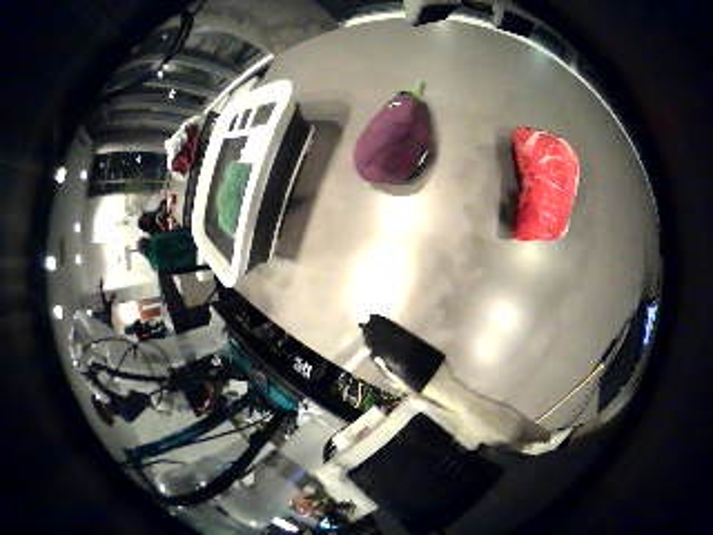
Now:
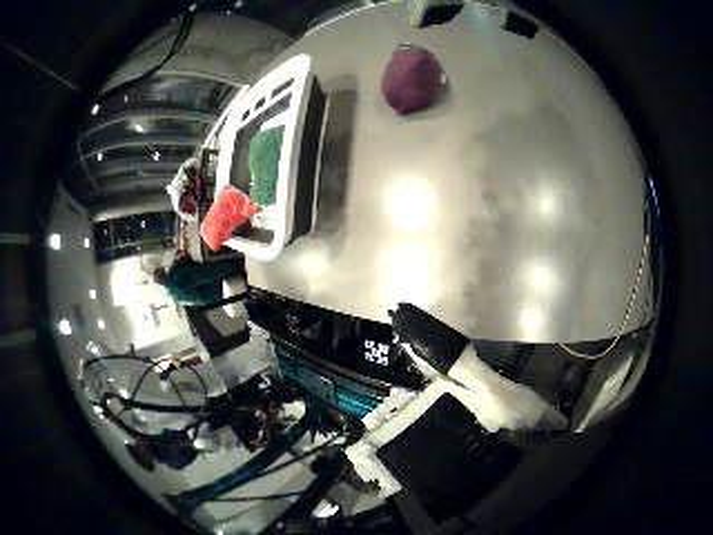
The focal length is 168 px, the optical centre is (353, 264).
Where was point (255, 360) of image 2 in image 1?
[211, 341]
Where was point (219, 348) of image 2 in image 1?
[183, 321]
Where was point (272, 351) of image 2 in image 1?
[226, 337]
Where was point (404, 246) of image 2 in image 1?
[335, 302]
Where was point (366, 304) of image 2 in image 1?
[301, 331]
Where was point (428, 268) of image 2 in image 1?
[349, 326]
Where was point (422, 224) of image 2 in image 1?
[353, 291]
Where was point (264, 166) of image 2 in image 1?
[227, 210]
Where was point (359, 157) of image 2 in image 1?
[321, 207]
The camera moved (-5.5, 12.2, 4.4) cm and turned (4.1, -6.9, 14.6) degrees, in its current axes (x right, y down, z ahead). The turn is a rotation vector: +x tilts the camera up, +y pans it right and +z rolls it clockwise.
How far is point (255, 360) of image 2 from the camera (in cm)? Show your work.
In image 1: (211, 341)
Lens distortion: too large to triangulate
Depth ≈ 39.1 cm
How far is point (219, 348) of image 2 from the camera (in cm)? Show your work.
In image 1: (183, 321)
Lens distortion: too large to triangulate
Depth ≈ 50.1 cm
